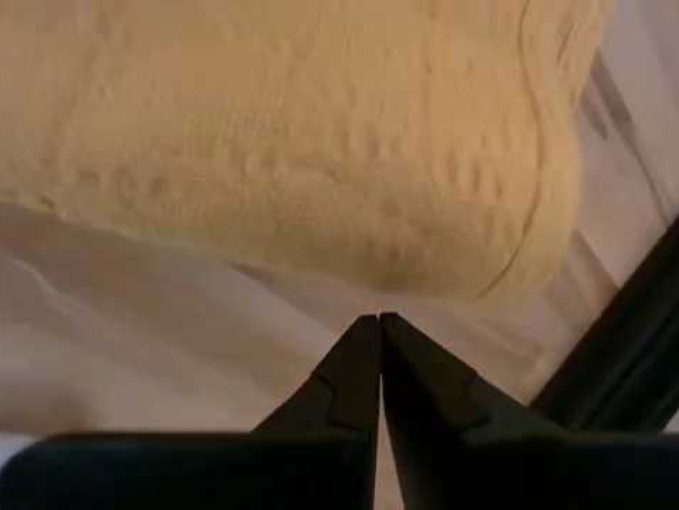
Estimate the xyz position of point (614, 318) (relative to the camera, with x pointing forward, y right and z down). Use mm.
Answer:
(206, 124, 28)

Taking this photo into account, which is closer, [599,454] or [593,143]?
[599,454]

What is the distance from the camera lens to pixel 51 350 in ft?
0.376

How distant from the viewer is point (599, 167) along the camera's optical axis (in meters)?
0.173

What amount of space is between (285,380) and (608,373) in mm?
146

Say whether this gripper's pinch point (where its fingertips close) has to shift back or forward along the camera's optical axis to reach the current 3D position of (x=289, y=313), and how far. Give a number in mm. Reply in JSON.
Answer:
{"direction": "forward", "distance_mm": 30}

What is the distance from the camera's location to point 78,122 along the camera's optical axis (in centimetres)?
9.8

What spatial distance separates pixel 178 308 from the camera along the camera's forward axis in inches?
4.91

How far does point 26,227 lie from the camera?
0.103 metres

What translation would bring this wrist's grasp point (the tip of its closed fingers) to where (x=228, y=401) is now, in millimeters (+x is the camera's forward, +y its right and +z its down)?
(31, -45, 27)

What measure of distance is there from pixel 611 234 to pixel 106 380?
0.195 meters

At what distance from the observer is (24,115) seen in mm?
94

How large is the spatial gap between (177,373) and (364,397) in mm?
85

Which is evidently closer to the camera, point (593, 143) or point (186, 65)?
point (186, 65)

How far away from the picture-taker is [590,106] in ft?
0.525

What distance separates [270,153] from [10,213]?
6.0 centimetres

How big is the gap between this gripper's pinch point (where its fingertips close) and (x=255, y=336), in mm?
46

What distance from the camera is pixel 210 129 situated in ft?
0.353

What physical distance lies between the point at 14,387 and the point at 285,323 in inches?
2.80

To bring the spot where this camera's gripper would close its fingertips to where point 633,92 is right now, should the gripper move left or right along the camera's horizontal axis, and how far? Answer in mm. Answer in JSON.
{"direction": "right", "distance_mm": 99}

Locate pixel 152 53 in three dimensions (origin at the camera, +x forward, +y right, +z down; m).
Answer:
(0.100, -0.042, -0.045)

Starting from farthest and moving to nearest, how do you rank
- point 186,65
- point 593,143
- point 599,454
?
point 593,143 > point 186,65 > point 599,454

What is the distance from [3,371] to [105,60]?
0.079 metres

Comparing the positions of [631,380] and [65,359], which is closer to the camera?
[65,359]

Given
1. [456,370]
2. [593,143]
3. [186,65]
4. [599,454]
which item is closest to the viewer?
[599,454]

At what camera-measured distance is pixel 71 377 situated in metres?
0.119

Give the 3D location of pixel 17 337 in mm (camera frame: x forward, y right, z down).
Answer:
(110, -78, 20)
